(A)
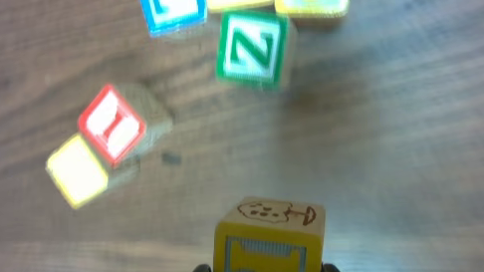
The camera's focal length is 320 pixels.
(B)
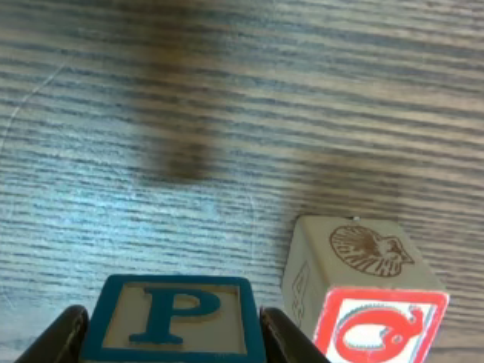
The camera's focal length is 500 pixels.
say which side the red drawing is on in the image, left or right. right
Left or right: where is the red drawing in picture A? left
